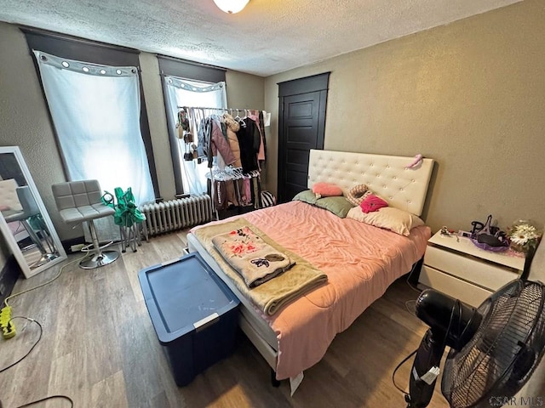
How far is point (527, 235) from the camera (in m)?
1.599
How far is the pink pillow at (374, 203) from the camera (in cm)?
235.2
